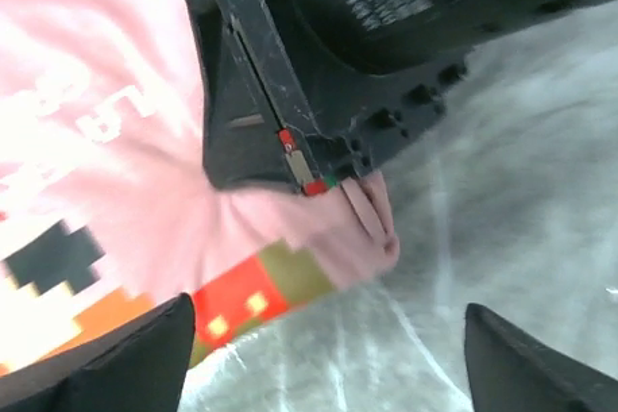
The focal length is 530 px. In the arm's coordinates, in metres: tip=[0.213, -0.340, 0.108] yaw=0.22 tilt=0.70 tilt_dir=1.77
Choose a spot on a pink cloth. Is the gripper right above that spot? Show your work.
Pink cloth: at (61, 112)
Spot straight below the gripper: (334, 252)
Error right in the image: about -0.118 m
Error up in the image: about 0.061 m
Image right, in the arm's axes = (cos(yaw), sin(yaw)) = (cos(0.22), sin(0.22)) = (0.976, 0.218)
Image up, in the arm's axes = (-sin(yaw), cos(yaw)) = (-0.218, 0.976)
Move = error right * image right + error up * image up = -0.118 * (0.976, 0.218) + 0.061 * (-0.218, 0.976) = (-0.128, 0.034) m
New position = tip + move = (0.213, -0.340) + (-0.128, 0.034) = (0.085, -0.306) m
Distance to move = sqrt((-0.128)^2 + 0.034^2) = 0.132 m
Lined up (within 0.02 m)? 0.132 >= 0.02, so no
